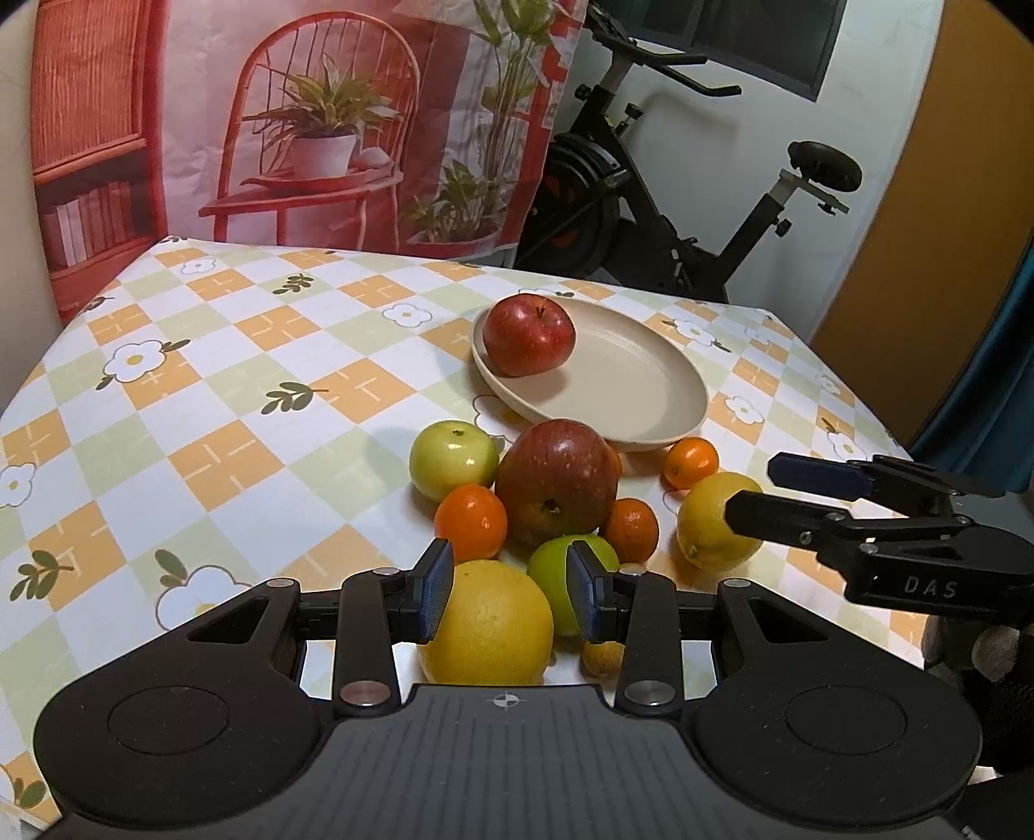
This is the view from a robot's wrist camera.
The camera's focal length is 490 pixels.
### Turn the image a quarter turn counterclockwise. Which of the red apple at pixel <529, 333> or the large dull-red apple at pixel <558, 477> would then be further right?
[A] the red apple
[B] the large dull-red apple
B

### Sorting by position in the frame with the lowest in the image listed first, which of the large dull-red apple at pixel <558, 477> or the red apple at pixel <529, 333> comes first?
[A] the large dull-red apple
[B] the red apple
A

